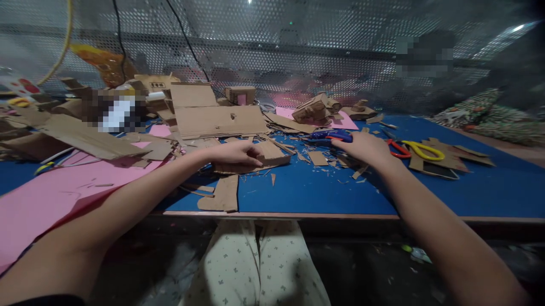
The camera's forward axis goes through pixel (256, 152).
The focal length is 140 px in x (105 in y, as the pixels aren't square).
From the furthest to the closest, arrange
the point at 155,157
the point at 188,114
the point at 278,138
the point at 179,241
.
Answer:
the point at 179,241
the point at 278,138
the point at 188,114
the point at 155,157

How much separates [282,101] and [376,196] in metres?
0.705

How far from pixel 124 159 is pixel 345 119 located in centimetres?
72.6

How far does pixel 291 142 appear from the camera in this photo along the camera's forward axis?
411mm

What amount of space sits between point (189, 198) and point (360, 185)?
34.3 centimetres

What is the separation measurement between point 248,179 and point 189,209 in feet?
0.396

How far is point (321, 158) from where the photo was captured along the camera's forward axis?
34.5 cm

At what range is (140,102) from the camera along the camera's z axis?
1.559ft

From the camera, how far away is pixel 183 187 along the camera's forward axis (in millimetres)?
256

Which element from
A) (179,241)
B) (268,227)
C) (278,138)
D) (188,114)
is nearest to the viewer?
(188,114)

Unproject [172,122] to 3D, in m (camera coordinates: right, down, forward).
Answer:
(-0.259, -0.123, 0.416)

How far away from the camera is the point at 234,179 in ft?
0.888

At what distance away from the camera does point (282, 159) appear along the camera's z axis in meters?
0.299

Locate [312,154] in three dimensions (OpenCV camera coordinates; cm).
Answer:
(14.6, 0.5, 35.9)

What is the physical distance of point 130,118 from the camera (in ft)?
1.478

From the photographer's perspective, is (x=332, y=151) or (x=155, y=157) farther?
(x=332, y=151)

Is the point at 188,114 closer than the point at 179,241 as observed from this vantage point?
Yes

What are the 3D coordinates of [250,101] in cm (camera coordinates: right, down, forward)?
(-2.7, -27.1, 53.9)

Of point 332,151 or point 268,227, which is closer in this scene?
point 332,151

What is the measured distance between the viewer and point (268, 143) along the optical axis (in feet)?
1.234

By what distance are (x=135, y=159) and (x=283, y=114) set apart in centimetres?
52.7

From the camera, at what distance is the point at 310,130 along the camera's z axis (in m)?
0.466

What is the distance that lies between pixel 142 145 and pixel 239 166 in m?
0.249
